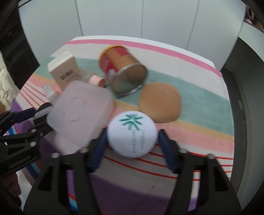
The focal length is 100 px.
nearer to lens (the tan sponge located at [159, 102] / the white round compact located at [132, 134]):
The white round compact.
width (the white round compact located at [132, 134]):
5.7cm.
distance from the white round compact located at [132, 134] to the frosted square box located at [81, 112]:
6.7cm.
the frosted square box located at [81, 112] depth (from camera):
11.3cm.
